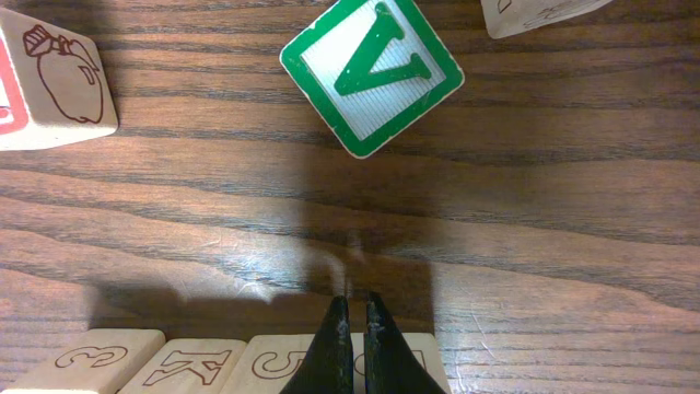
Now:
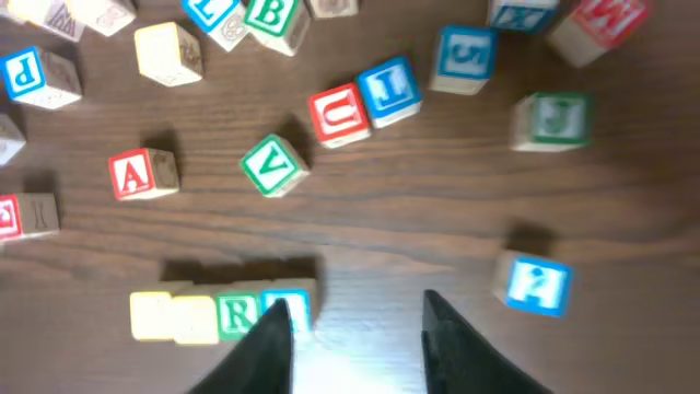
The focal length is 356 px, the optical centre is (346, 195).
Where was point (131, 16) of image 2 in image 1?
out of view
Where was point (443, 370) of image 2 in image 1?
on the gripper
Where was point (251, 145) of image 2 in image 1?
[289, 22]
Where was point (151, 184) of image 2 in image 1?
[21, 113]
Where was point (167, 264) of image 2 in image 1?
[103, 291]
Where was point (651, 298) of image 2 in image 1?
out of view
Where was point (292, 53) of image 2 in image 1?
out of view
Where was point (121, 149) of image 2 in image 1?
out of view
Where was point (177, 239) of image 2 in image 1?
[120, 239]
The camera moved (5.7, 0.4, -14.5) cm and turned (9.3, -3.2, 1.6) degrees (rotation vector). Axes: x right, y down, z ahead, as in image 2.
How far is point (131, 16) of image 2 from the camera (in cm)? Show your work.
Match in image 1: out of view, so can't triangulate
Depth by eye ≈ 26.5 cm
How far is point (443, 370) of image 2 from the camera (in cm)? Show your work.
Match in image 1: it moves with the camera, so can't triangulate
Depth by eye ≈ 7.6 cm
